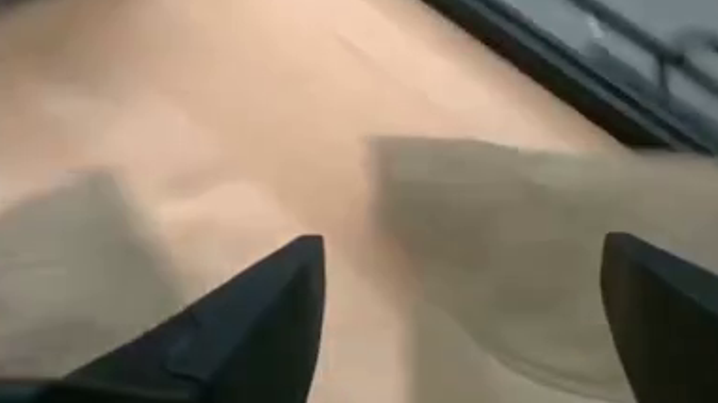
The straight-line distance between the gripper tips and the tan fabric at (x=475, y=194) is 14 cm.
